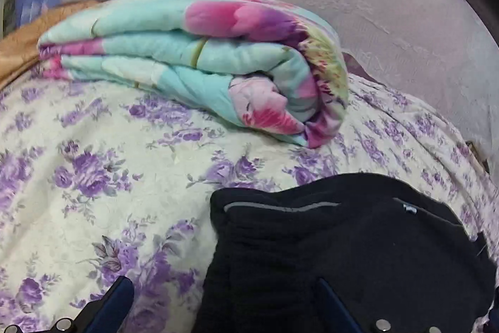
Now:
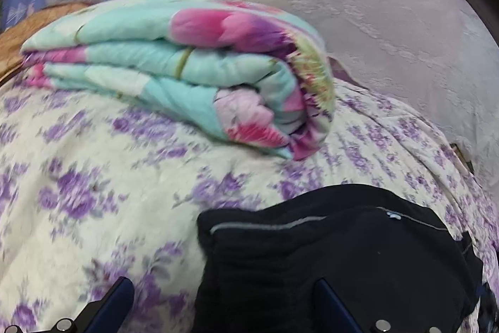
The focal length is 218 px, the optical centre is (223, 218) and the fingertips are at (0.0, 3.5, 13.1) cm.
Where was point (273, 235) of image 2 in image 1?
[287, 217]
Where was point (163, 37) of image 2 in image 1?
[178, 28]
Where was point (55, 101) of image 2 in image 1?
[72, 90]
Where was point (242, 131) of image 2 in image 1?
[257, 117]
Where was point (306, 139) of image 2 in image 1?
[320, 127]
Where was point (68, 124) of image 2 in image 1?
[85, 110]
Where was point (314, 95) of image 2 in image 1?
[327, 82]
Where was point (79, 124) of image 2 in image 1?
[95, 110]
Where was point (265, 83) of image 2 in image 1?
[279, 71]
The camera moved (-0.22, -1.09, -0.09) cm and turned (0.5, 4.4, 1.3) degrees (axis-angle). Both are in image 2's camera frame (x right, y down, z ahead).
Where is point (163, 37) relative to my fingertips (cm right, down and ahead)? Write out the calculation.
In image 1: (178, 28)
Lens distortion: too large to triangulate
Estimated depth ≈ 13.9 cm
Right of the camera ≈ -5.4 cm
Down from the camera ≈ -16.2 cm
From the fingertips = (right, down, depth) − fingertips = (-5.4, -16.2, 13.9) − (0.0, 3.5, 13.1) = (-5.4, -19.7, 0.8) cm
If I closed now, would that point be between the fingertips? no
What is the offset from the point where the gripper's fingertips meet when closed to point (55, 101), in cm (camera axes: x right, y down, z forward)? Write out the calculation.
In image 1: (72, 90)
Lens distortion: too large to triangulate
Estimated depth ≈ 15.8 cm
Right of the camera ≈ -18.4 cm
Down from the camera ≈ -12.8 cm
From the fingertips = (right, down, depth) − fingertips = (-18.4, -12.8, 15.8) − (0.0, 3.5, 13.1) = (-18.4, -16.3, 2.7) cm
If I closed now, would that point be between the fingertips? no
